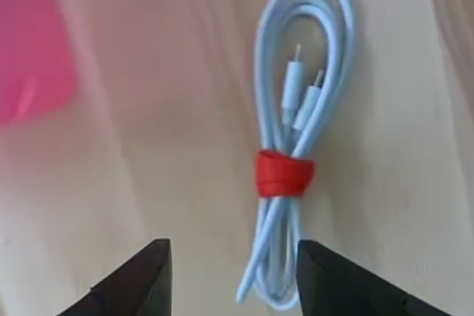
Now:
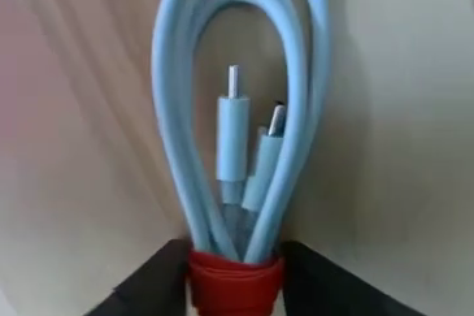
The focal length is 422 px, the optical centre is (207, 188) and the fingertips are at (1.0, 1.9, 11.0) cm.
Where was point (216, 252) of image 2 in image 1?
[275, 150]
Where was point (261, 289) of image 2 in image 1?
[299, 171]
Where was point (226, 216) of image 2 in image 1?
[283, 132]
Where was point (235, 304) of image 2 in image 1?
[281, 177]
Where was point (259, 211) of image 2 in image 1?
[302, 130]
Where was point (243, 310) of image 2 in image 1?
[286, 181]
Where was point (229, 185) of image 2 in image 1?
[287, 112]
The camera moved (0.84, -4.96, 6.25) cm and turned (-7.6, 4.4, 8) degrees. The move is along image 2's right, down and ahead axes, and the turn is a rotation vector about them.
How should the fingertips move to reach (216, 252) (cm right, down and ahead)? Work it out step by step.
Match in image 1: (275, 150)
Lens distortion: small
Without the rotation = (275, 150) rotated by (7.6, -4.4, -8) degrees = (233, 86)
Parallax in y = 86 - 252 = -166 px
Pixels from centre = 86 - 188 = -102 px
Depth = (focal length * move down - pixels from centre * move ahead) / parallax = (422 * (-4.96) - (-102) * 6.25) / (-166) = (-2093.12 - (-637.5)) / (-166) = -1455.62 / (-166) = 8.8 cm
Right of the camera = (x - centre x) * depth / focal length = (216 - 207) * 8.8 / 422 = 0.2 cm
Down from the camera = (y - centre y) * depth / focal length = (252 - 188) * 8.8 / 422 = 1.3 cm
From the fingertips = (right, down, depth) - fingertips = (0.2, 1.3, 8.8) - (1.0, 1.9, 11.0) = (-0.8, -0.6, -2.2) cm
Between the fingers? maybe
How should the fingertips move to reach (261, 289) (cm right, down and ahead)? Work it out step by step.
Match in image 1: (299, 171)
Lens distortion: small
Without the rotation = (299, 171) rotated by (7.6, -4.4, -8) degrees = (260, 105)
Parallax in y = 105 - 289 = -184 px
Pixels from centre = 105 - 188 = -83 px
Depth = (focal length * move down - pixels from centre * move ahead) / parallax = (422 * (-4.96) - (-83) * 6.25) / (-184) = (-2093.12 - (-518.75)) / (-184) = -1574.37 / (-184) = 8.6 cm
Right of the camera = (x - centre x) * depth / focal length = (261 - 207) * 8.6 / 422 = 1.1 cm
Down from the camera = (y - centre y) * depth / focal length = (289 - 188) * 8.6 / 422 = 2.1 cm
From the fingertips = (right, down, depth) - fingertips = (1.1, 2.1, 8.6) - (1.0, 1.9, 11.0) = (0.1, 0.2, -2.4) cm
Between the fingers? yes
